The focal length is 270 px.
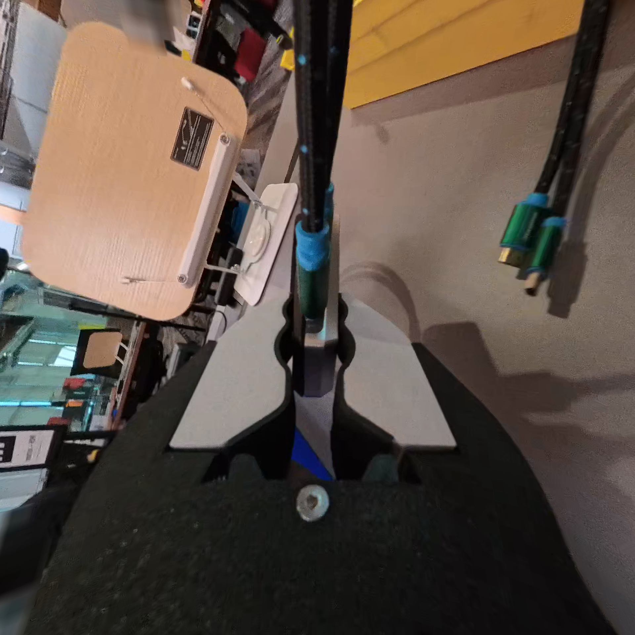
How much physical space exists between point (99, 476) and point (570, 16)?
1.033ft

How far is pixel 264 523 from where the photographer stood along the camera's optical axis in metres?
0.046

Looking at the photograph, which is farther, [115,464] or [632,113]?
[632,113]

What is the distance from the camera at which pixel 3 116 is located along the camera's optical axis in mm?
3905

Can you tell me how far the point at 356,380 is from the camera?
79 mm

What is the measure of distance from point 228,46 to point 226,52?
0.209 ft

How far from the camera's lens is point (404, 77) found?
0.879ft

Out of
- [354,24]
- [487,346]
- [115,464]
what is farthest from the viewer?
[354,24]

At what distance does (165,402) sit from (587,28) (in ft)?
0.949

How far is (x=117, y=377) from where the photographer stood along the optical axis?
2.560 m

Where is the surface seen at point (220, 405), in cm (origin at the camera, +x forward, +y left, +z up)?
(7.2, 2.6, -2.4)

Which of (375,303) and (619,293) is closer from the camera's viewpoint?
(619,293)

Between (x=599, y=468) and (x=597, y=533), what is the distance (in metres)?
0.029

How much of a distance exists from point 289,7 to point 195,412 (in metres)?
4.498

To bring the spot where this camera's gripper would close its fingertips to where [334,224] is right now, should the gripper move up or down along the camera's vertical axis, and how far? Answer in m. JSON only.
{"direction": "up", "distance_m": 0.040}

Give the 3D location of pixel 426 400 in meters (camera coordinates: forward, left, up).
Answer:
(0.073, -0.030, -0.023)

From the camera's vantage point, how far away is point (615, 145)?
14.9 cm

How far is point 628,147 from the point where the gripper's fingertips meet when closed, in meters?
0.190

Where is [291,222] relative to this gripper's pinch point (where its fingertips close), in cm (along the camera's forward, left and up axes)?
(29.6, 4.1, 14.6)

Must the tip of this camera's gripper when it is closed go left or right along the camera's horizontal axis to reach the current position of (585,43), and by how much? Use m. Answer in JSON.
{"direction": "right", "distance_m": 0.159}

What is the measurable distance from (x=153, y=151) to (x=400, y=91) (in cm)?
31.7

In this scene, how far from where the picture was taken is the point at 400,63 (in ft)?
0.824

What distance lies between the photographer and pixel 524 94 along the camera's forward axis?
7.58 inches

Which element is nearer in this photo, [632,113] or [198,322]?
[632,113]

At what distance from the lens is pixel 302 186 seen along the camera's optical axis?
0.067 m

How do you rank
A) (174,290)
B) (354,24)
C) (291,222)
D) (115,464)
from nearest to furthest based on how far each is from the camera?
(115,464)
(354,24)
(174,290)
(291,222)

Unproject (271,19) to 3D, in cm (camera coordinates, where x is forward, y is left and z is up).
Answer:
(211.8, 36.9, 237.3)
